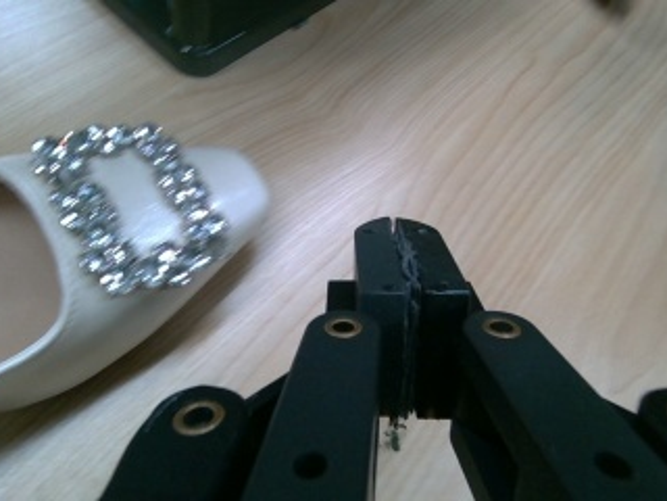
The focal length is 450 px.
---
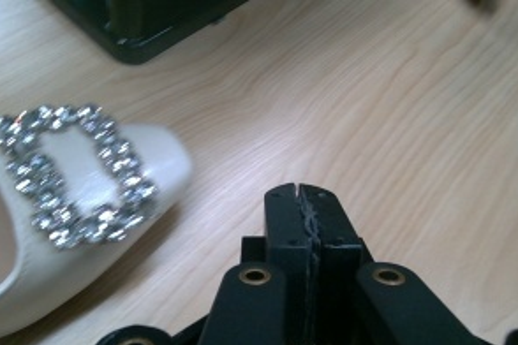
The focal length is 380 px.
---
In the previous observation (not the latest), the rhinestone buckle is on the left.
